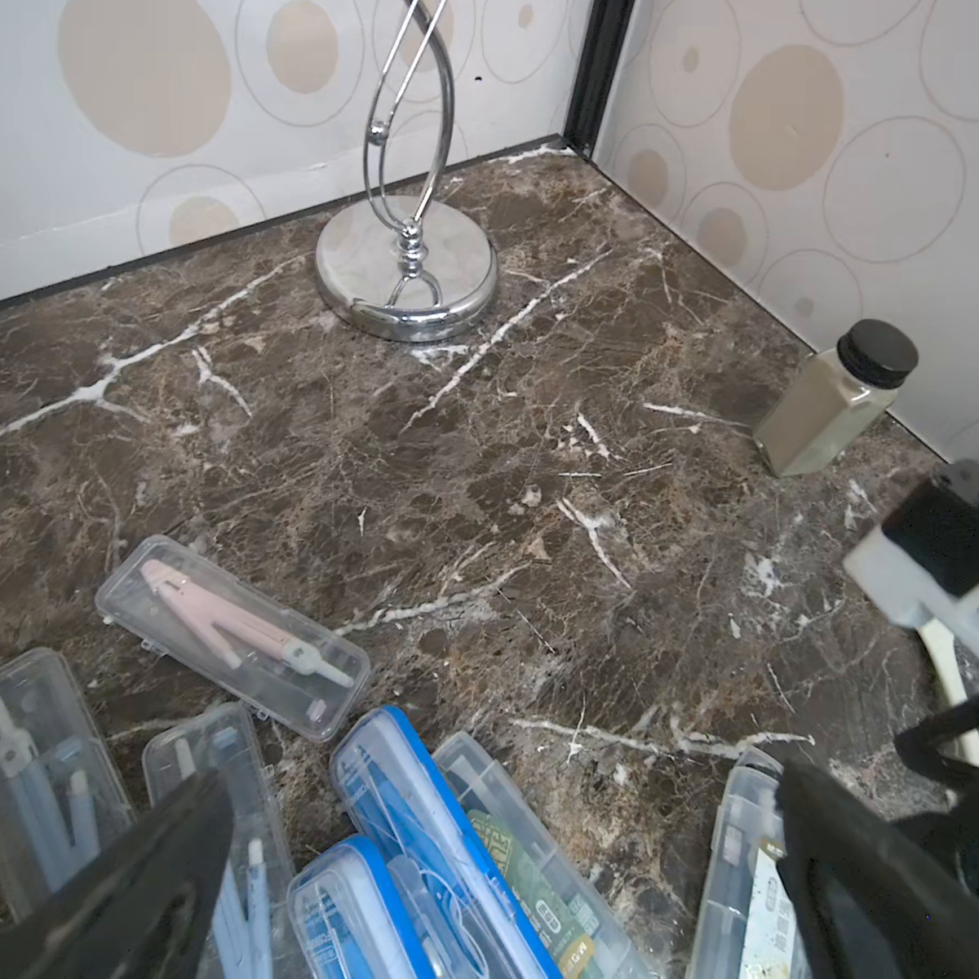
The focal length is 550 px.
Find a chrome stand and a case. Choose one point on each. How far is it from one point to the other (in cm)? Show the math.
Chrome stand: at (409, 290), depth ≈ 41.0 cm
Case: at (273, 657), depth ≈ 27.6 cm
Gap across the image ≈ 22.3 cm
Depth gap = 41.0 − 27.6 = 13.4 cm
Distance = √(gap across the image² + depth gap²) = √(22.3² + 13.4²) = 26.0 cm
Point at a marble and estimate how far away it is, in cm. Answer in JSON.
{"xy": [512, 501], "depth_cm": 35.7}
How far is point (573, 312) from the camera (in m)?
0.458
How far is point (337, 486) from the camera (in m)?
0.343
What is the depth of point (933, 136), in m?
0.413
